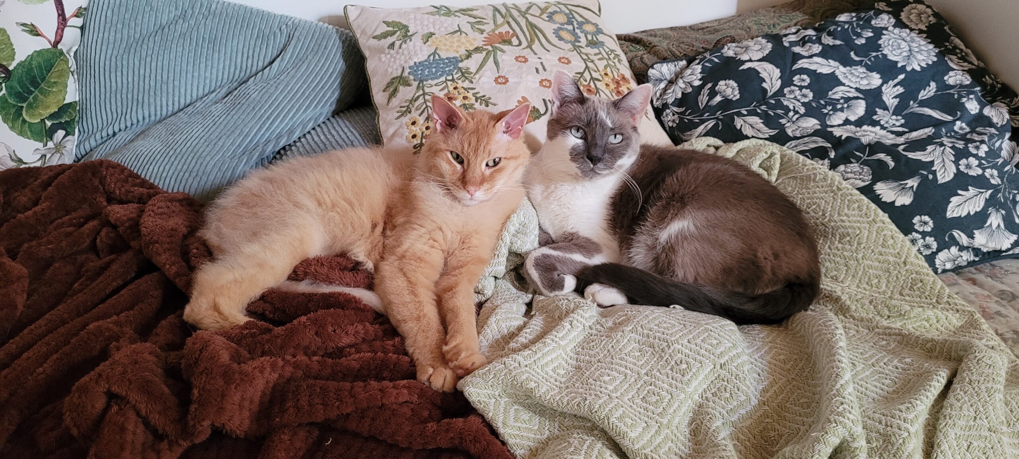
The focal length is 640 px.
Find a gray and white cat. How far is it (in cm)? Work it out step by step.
Pixel: (660, 220)
Edges: (534, 161), (817, 294)
Size in the image = √((817 - 534)² + (294 - 161)²) = 313 px
Actual size ≈ 33.5 cm
Depth = focal length × actual size / size in the image = 640 × 33.5 / 313 = 68.5 cm
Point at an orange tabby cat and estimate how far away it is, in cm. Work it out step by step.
Pixel: (377, 231)
Edges: (197, 271), (521, 198)
Size in the image = √((521 - 197)² + (271 - 198)²) = 332 px
Actual size ≈ 34.5 cm
Depth = focal length × actual size / size in the image = 640 × 34.5 / 332 = 66.5 cm
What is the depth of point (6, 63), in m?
0.71
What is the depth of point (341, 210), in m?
0.68
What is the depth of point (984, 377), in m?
0.51
